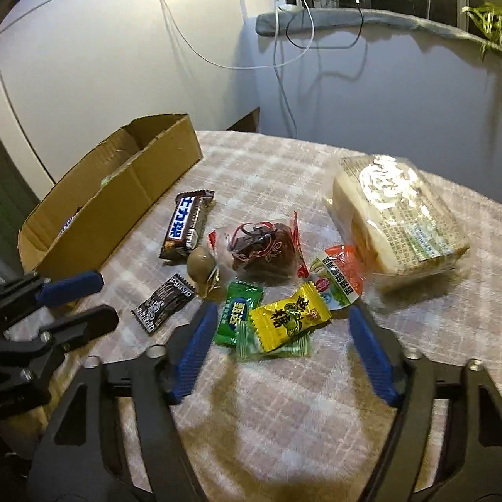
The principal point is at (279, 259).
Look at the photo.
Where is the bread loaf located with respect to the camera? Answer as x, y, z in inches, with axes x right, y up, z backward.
(3.2, 0.2, -5.6)

